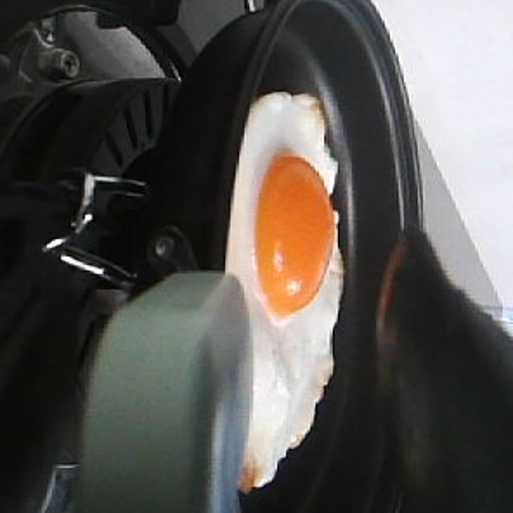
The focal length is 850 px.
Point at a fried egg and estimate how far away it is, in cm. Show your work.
Location: (281, 238)
Edges: (274, 94), (294, 445)
Size in pixels = sqrt((294 - 274)^2 + (445 - 94)^2) = 352 px
Actual size ≈ 9.6 cm
Distance = focal length * actual size / size in pixels = 850 * 9.6 / 352 = 23.2 cm
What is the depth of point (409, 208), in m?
0.306
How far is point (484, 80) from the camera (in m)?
0.661
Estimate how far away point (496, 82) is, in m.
0.660
